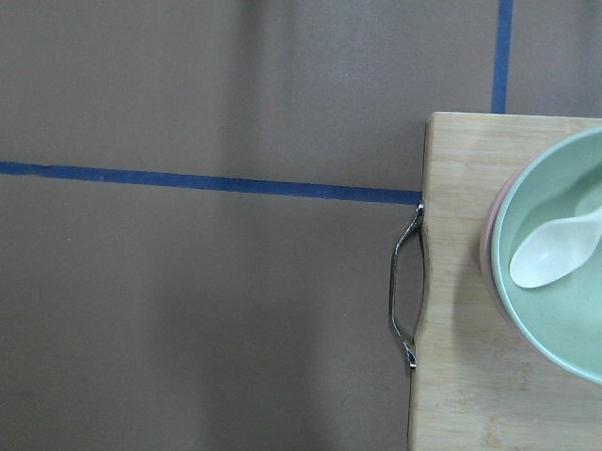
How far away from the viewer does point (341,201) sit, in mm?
Approximately 319 mm.
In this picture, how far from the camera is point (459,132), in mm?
Depth: 300 mm.
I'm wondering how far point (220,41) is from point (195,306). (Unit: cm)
They're about 20.0 cm apart.
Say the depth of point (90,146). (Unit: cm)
Point (90,146) sits about 33.2 cm away.
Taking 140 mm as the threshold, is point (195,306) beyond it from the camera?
Yes.
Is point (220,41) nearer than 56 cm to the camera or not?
Yes.
